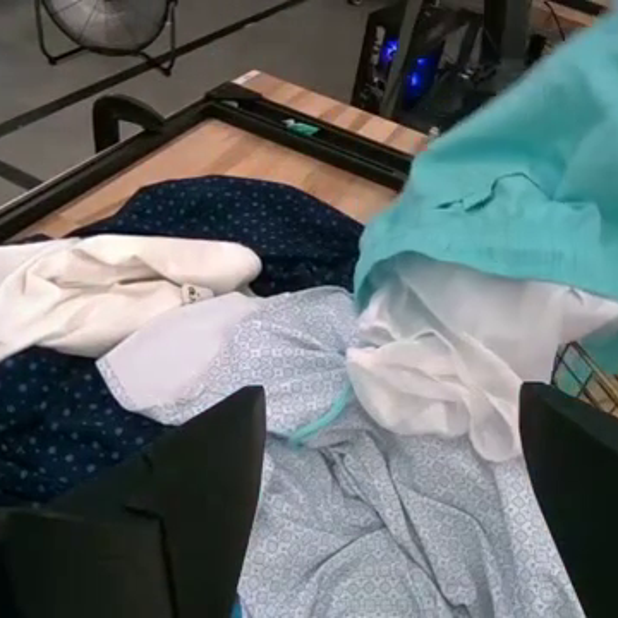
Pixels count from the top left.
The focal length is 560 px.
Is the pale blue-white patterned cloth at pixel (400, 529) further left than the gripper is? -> No
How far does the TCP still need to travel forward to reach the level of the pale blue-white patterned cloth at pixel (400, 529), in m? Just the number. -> 0.21
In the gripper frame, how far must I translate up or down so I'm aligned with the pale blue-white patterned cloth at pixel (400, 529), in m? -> 0.21 down
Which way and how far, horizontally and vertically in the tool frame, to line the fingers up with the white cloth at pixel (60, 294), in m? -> 0.23 left / 0.08 down
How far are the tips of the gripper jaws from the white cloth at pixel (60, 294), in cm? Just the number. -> 39
